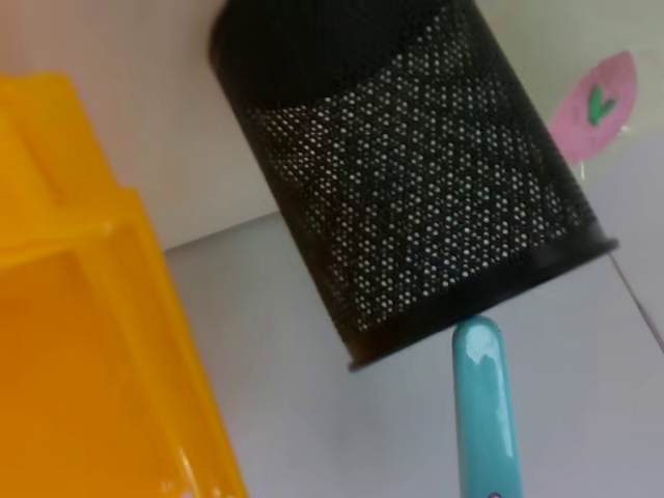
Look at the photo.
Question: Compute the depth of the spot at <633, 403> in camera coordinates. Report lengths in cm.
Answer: ~43.5 cm

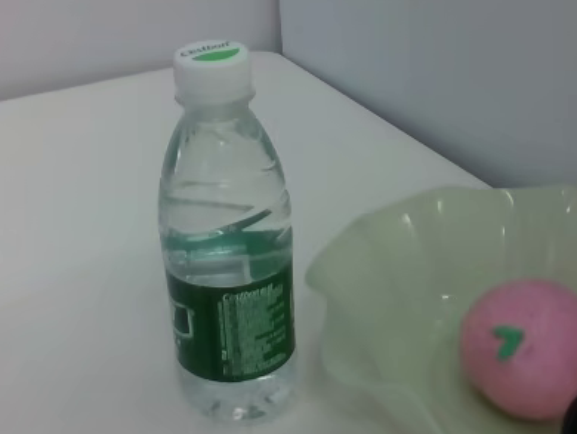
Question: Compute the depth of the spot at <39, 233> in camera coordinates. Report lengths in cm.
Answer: ~60.5 cm

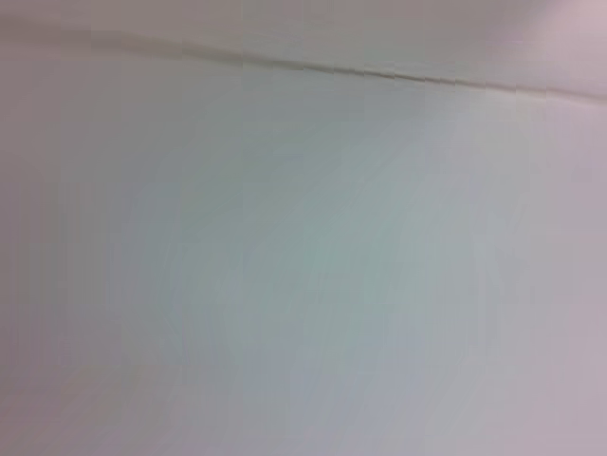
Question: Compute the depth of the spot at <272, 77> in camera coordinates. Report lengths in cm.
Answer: ~45.1 cm

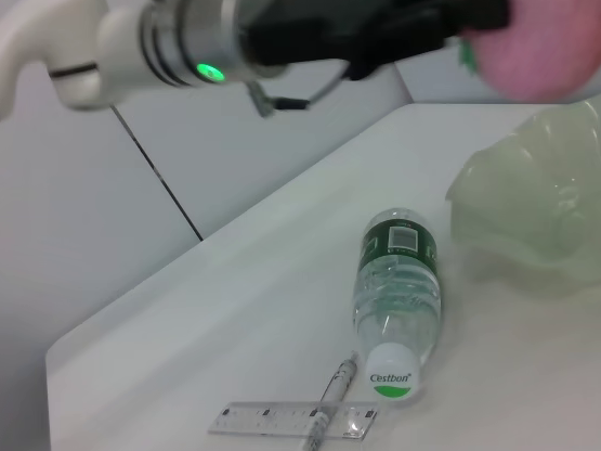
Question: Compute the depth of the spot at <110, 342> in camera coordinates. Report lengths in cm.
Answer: ~74.2 cm

